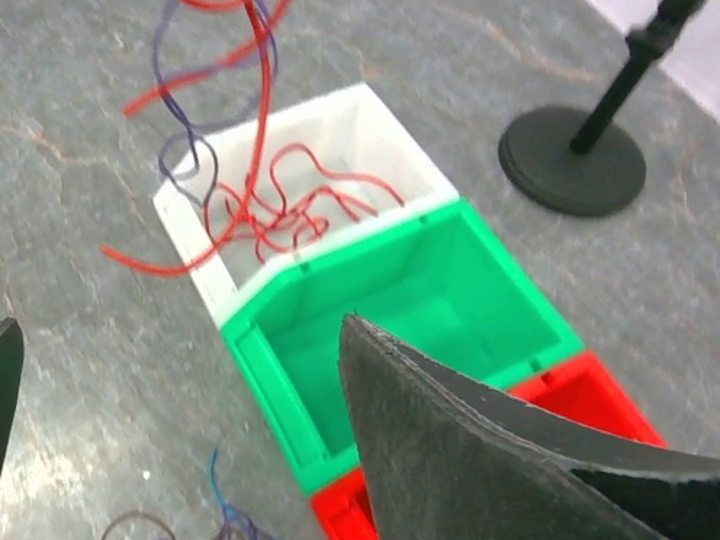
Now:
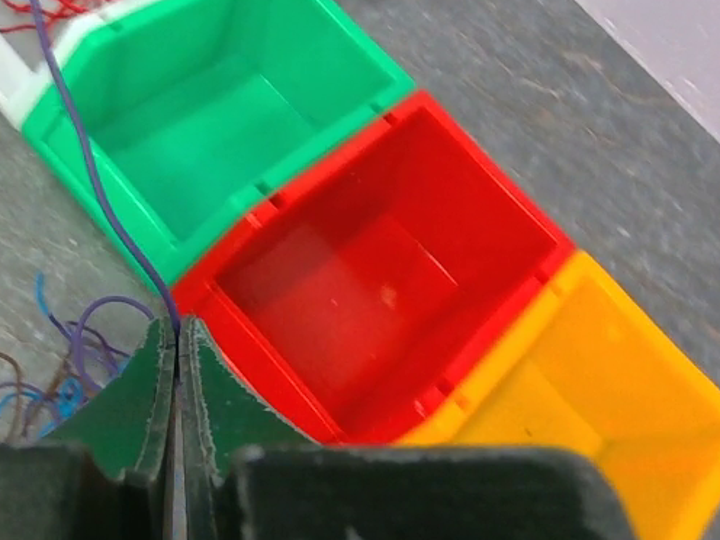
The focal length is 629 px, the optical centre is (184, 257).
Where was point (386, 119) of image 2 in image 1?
[544, 379]
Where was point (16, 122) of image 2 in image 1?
[217, 324]
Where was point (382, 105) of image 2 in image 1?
[542, 363]
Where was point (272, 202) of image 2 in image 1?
hidden
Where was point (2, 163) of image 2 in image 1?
[203, 348]
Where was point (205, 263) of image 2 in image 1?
[346, 481]
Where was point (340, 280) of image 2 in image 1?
hidden
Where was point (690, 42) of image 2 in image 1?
out of view
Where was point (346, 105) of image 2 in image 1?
[517, 345]
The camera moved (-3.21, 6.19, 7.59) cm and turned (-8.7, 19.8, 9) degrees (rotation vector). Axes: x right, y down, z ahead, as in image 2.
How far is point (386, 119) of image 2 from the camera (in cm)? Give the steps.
Same point in image 1: (544, 379)
Lens distortion: small
With the camera's turn undone = (544, 379) rotated by (8.7, -19.8, -9) degrees = (298, 239)
Shift in y = 239 - 119 = 120 px
Pixels from centre = 239 - 257 = -18 px
Depth = (focal length · move down - pixels from centre · move ahead) / shift = (629 · 6.19 - (-18) · 7.59) / 120 = (3893.51 - (-136.62)) / 120 = 4030.13 / 120 = 33.6 cm
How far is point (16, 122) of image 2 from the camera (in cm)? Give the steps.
Same point in image 1: (217, 324)
Lens distortion: small
With the camera's turn undone = (217, 324) rotated by (8.7, -19.8, -9) degrees = (-2, 240)
Shift in y = 240 - 122 = 118 px
Pixels from centre = 240 - 257 = -17 px
Depth = (focal length · move down - pixels from centre · move ahead) / shift = (629 · 6.19 - (-17) · 7.59) / 118 = (3893.51 - (-129.03)) / 118 = 4022.54 / 118 = 34.1 cm
